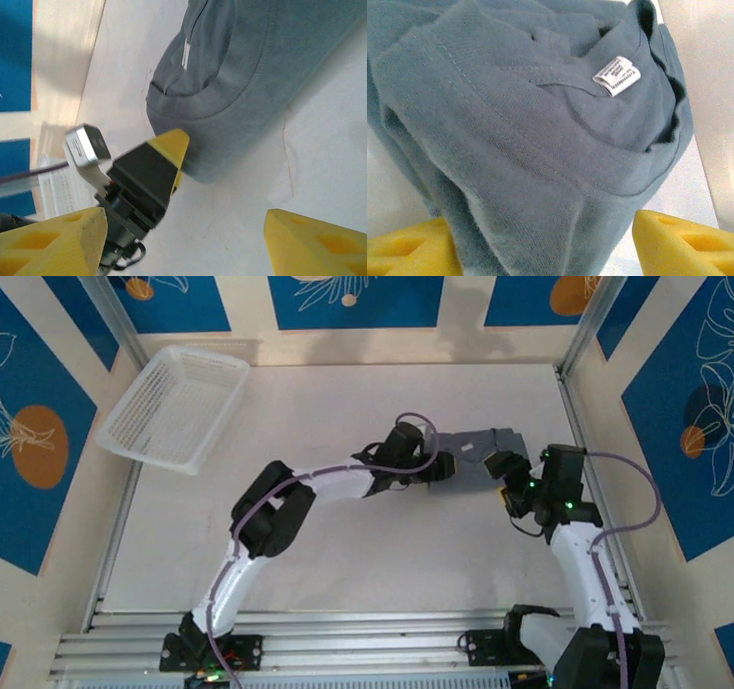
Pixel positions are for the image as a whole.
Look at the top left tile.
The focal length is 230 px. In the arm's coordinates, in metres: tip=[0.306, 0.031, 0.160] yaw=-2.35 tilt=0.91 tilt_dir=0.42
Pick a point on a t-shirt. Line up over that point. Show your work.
T-shirt: pixel (246, 86)
Spot straight below the gripper: (320, 159)
Gap right in the picture ≈ -0.047 m
Gap up in the picture ≈ 0.059 m
Picture right, in the arm's axes = (cos(yaw), sin(yaw)) = (cos(-2.35), sin(-2.35)) = (-0.703, -0.711)
Picture up, in the arm's axes = (-sin(yaw), cos(yaw)) = (0.711, -0.703)
Move = gap right * picture right + gap up * picture up = -0.047 * (-0.703, -0.711) + 0.059 * (0.711, -0.703) = (0.075, -0.008) m
New position = tip + move = (0.306, 0.031) + (0.075, -0.008) = (0.381, 0.023) m
Length of the move = sqrt(0.075^2 + (-0.008)^2) = 0.075 m
Lined up already (within 0.02 m)? 0.075 >= 0.02, so no
